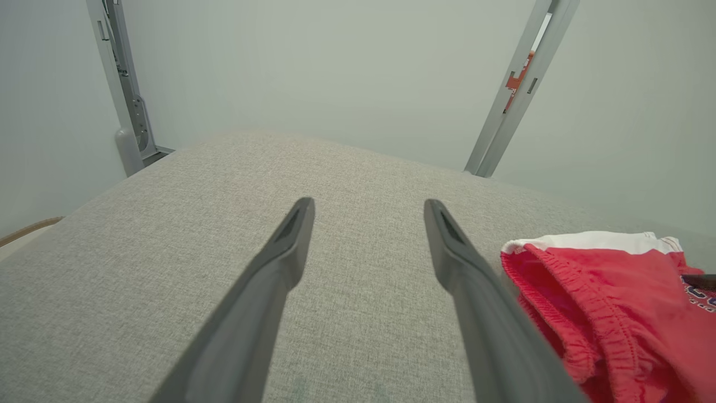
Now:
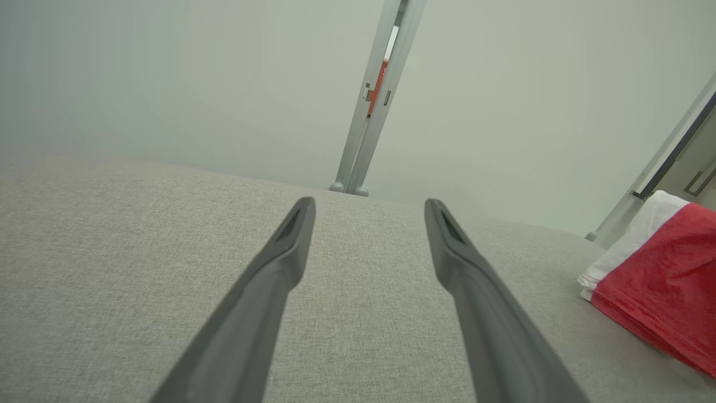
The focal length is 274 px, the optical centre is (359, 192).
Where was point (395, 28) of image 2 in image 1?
[548, 15]
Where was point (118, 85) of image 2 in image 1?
[291, 81]
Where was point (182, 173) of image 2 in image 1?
[359, 152]
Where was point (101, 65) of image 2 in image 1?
[281, 65]
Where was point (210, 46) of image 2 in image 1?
[366, 44]
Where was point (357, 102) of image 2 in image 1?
[499, 89]
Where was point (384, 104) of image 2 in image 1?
[528, 92]
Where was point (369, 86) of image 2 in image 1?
[513, 74]
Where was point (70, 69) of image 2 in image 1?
[258, 69]
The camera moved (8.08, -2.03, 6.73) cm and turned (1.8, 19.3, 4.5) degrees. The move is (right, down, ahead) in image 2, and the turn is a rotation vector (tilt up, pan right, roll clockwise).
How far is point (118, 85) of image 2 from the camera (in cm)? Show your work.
Same point in image 1: (291, 81)
Lens distortion: too large to triangulate
Estimated depth ≈ 53.7 cm
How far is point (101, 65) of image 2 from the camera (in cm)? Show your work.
Same point in image 1: (281, 65)
Lens distortion: too large to triangulate
Estimated depth ≈ 51.5 cm
